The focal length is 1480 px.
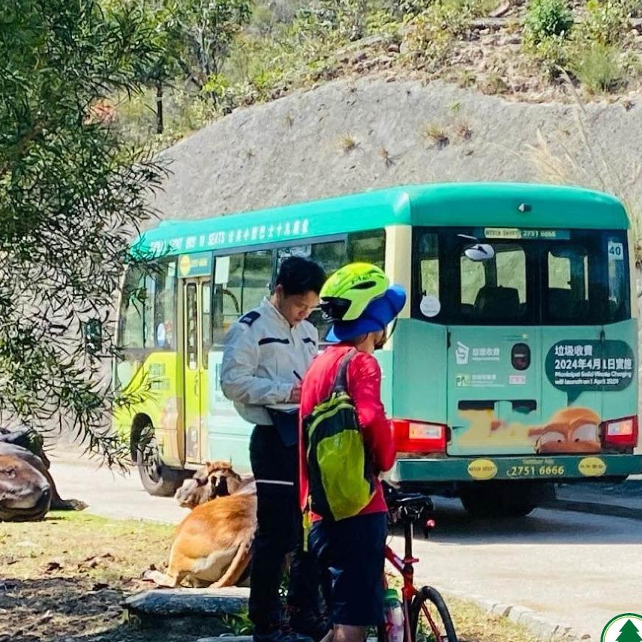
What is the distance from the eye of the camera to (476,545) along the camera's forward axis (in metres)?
13.2

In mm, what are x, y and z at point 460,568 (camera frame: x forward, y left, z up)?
(11674, -1102, -1951)

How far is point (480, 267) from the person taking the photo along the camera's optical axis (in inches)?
554

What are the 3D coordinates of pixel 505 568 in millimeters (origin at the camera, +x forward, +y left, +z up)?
(11542, -1443, -1935)

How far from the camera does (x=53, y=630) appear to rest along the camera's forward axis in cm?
868

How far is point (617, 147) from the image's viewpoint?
26192 millimetres

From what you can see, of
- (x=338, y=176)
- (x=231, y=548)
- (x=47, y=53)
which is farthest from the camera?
(x=338, y=176)

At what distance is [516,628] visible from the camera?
341 inches

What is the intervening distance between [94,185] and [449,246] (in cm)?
676

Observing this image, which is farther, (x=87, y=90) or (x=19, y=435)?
(x=19, y=435)

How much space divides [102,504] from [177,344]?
2.37 meters

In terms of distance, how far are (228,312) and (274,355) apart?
9.83m

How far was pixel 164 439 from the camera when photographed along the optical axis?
18454 millimetres

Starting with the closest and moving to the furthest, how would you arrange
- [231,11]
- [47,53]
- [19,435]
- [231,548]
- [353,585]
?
[353,585]
[47,53]
[231,548]
[19,435]
[231,11]

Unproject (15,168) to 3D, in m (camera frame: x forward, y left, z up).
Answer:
(7.17, 1.48, 0.74)

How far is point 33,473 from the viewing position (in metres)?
14.4

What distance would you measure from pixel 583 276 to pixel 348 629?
31.0 feet

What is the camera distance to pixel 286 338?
725cm

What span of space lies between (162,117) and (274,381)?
35906 millimetres

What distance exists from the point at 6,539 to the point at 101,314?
15.9 feet

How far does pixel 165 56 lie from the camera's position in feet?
25.8

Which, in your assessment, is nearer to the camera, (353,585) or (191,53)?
(353,585)

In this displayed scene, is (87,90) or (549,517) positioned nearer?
(87,90)
